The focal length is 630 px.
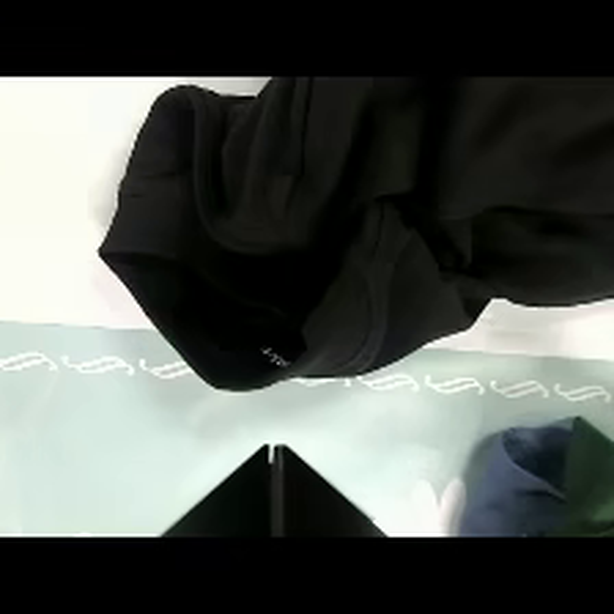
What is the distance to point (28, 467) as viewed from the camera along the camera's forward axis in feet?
1.041

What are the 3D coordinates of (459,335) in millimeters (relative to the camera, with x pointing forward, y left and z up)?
(322, -99, 3)

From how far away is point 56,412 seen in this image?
31.0 cm

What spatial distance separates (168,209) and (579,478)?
240 millimetres

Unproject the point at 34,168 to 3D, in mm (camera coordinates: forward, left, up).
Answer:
(270, 99, 74)

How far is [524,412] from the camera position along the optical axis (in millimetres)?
339

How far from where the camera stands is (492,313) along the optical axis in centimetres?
32.0

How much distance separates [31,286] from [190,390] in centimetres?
9.0

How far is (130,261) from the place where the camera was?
0.758ft

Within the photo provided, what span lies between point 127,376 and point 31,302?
0.056 metres

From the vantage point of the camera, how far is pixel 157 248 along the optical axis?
0.740 feet

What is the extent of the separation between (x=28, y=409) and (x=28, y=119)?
0.443ft

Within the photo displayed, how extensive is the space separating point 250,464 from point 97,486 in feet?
0.583

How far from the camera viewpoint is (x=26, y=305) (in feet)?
0.951

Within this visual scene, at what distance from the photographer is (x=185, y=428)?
32.1cm

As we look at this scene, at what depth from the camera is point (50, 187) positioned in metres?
0.273

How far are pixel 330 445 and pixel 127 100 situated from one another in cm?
19.5

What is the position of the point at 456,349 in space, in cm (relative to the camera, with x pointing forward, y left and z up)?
(32.5, -9.8, -0.4)
